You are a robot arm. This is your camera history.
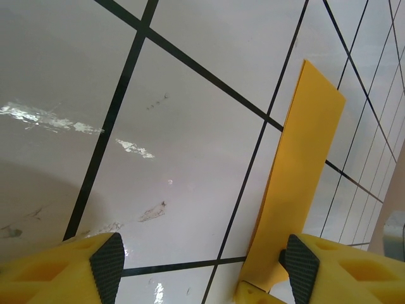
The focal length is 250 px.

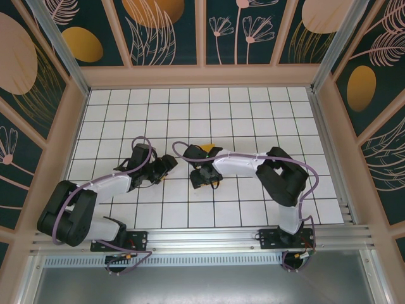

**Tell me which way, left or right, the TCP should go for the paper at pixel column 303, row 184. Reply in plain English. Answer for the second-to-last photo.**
Right for the paper at pixel column 303, row 184.

